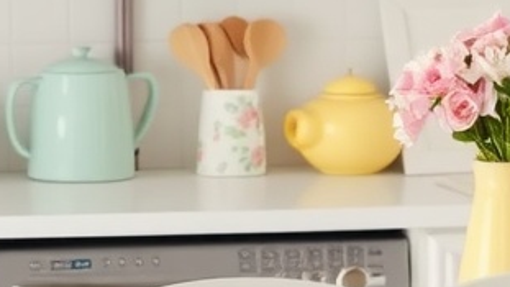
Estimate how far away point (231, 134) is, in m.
3.734
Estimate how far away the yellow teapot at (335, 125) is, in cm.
375.6
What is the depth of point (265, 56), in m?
3.855
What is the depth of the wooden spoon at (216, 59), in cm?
380.5
